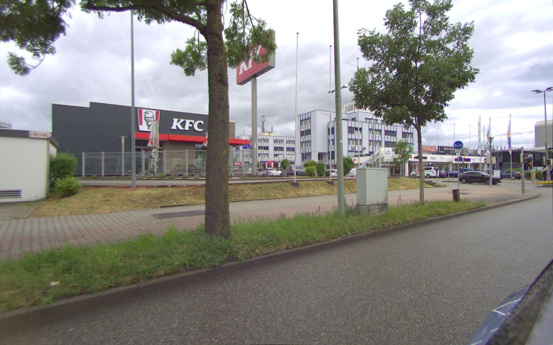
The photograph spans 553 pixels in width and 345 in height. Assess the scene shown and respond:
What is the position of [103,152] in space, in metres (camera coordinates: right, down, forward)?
(-11.99, -1.15, 20.28)

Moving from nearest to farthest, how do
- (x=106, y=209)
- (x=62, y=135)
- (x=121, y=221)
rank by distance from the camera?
(x=121, y=221) < (x=106, y=209) < (x=62, y=135)

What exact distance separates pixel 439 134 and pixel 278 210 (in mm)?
62717

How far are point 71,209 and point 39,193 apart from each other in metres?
3.58

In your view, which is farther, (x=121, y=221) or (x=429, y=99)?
(x=429, y=99)

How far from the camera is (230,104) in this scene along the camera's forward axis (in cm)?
510

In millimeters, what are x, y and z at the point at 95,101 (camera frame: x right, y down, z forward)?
(-13741, -5089, 22140)

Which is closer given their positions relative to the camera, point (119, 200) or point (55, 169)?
point (119, 200)

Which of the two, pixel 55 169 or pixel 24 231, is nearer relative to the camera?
pixel 24 231

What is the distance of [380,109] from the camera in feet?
37.6

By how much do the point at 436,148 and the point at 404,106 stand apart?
186 ft

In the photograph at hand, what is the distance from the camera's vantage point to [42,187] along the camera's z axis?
37.8ft

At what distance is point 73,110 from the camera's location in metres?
21.4

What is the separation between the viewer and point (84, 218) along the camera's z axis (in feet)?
26.2

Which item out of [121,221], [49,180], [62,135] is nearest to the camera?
[121,221]

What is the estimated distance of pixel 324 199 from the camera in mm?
13041

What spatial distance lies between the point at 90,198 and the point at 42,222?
300 cm

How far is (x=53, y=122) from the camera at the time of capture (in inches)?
816

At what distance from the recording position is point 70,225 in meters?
6.92

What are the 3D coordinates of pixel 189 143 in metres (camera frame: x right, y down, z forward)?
(-7.62, -2.27, 26.14)

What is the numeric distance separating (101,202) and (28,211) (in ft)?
6.30

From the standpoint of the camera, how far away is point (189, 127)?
85.8 feet

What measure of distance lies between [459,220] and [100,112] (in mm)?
24227
